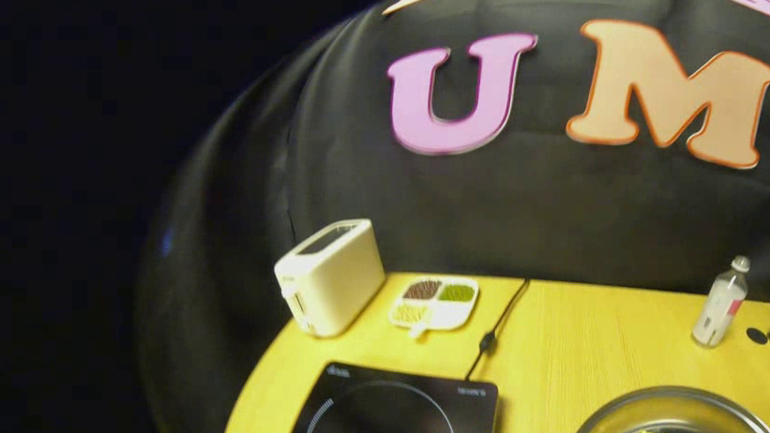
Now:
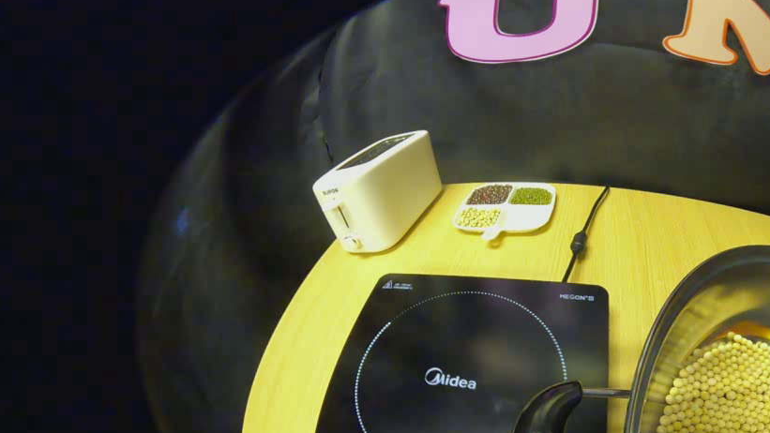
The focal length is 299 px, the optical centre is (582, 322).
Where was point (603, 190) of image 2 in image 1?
[521, 285]
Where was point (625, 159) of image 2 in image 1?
[540, 253]
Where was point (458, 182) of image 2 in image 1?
[398, 271]
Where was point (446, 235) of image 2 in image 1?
[383, 327]
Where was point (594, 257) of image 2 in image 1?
[501, 353]
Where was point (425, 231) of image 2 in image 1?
[367, 321]
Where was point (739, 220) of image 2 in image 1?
[649, 302]
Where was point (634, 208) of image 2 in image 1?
[547, 302]
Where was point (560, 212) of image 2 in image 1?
[479, 310]
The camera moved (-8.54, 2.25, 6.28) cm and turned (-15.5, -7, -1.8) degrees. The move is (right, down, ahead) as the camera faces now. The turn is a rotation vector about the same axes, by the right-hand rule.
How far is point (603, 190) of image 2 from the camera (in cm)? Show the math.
Same point in image 1: (521, 285)
Lens distortion: too large to triangulate
Estimated depth ≈ 49.5 cm
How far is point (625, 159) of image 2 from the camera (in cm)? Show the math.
Same point in image 1: (540, 253)
Lens distortion: too large to triangulate
Estimated depth ≈ 45.7 cm
